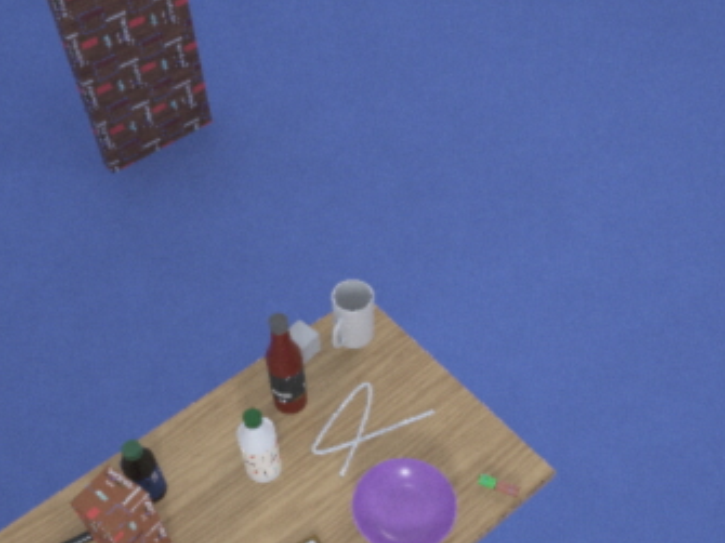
Tell me the distance between the camera and the mug at x=353, y=323. [m]
Roughly 1.51 metres.

Tell me the distance between the camera and the bottle at x=258, y=446. [m]
Roughly 1.30 metres.

Tell me the distance between the camera and the point at x=295, y=407. [m]
Roughly 1.46 metres.

Tell me the distance between the camera and the point at x=503, y=531. [m]
Roughly 2.26 metres.

Tell me the distance between the camera and the point at x=654, y=386. [m]
Roughly 2.55 metres.

Tell me the distance between the camera and the point at x=345, y=327. [m]
Roughly 1.52 metres.

Taking the point at x=249, y=446 as the reference, how far behind it is the point at x=211, y=375 in depth (m)?
Roughly 1.29 metres.

What's the straight distance from the mug at x=353, y=323 over to the bottle at x=258, y=446 (m)?
Close to 0.31 metres.

